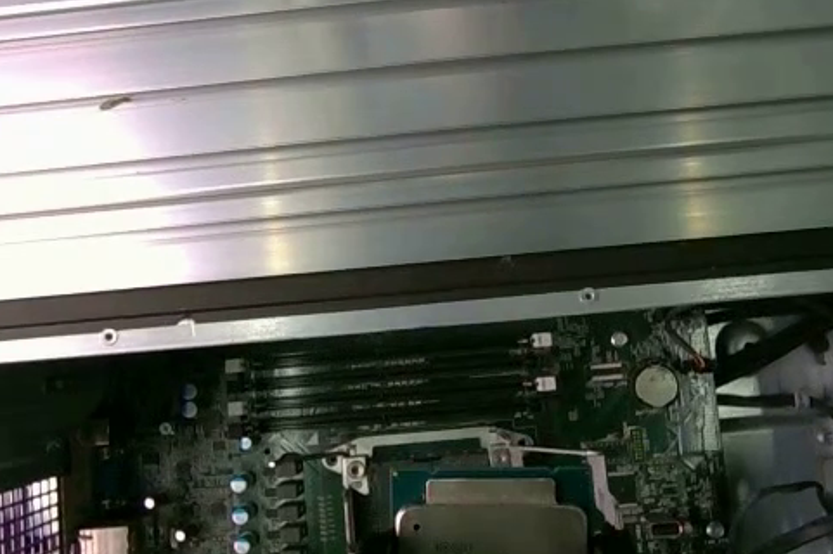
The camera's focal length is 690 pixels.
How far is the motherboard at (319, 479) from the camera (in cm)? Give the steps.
Physical size ≈ 30.4 cm
Edges: (90, 490), (721, 461)
Size in pixels = sqrt((721 - 90)^2 + (490 - 461)^2) = 632 px
Distance = focal length * physical size / size in pixels = 690 * 30.4 / 632 = 33.2 cm
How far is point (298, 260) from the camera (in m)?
0.384
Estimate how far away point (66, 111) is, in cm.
39.7
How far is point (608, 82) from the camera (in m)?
0.383
